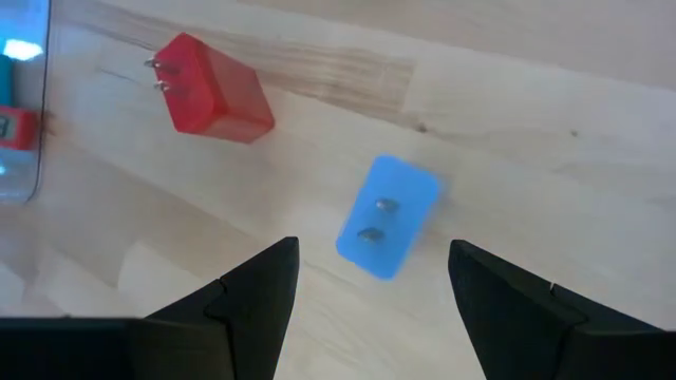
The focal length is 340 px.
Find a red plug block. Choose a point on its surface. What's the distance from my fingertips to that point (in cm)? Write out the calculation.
Where the fingertips would meet: at (372, 253), depth ~ 11.0 cm
Red plug block: at (212, 87), depth ~ 16.9 cm
Forward = object depth - fingertip depth = 16.9 - 11.0 = 5.9 cm
Right of the fingertips ~ -7.4 cm
Down from the fingertips ~ -7.2 cm
Distance = sqrt(forward**2 + right**2 + down**2) = sqrt(5.9**2 + (-7.4)**2 + (-7.2)**2) = 11.9 cm
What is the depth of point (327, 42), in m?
0.202
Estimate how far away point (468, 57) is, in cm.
17.4
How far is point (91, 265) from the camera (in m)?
0.285
